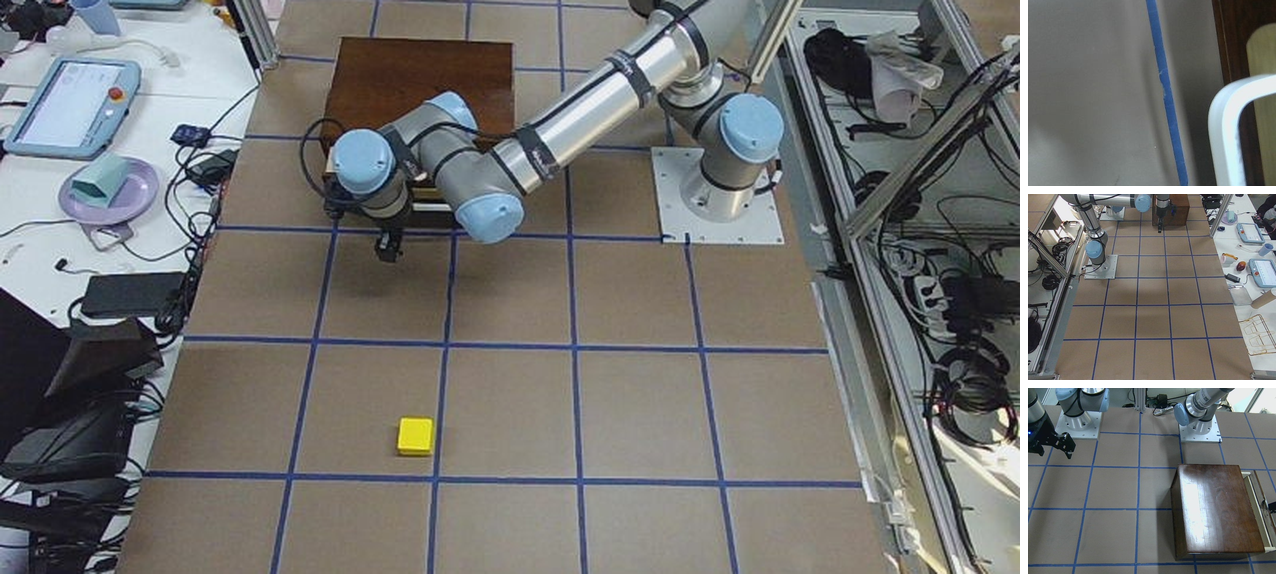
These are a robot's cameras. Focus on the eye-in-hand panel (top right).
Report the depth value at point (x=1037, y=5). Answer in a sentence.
The distance between the camera and point (x=1037, y=5) comes out to 22.8cm.
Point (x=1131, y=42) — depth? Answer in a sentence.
The camera depth at point (x=1131, y=42) is 25.7cm.
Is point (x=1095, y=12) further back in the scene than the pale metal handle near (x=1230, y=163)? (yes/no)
Yes.
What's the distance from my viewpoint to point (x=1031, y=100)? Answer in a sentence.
The distance between the lens and point (x=1031, y=100) is 22.8cm.
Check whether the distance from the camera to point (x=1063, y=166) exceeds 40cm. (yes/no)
No.
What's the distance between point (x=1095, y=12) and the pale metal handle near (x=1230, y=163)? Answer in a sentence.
The distance from point (x=1095, y=12) to the pale metal handle near (x=1230, y=163) is 17.3cm.
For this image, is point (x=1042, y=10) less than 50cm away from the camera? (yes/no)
Yes.
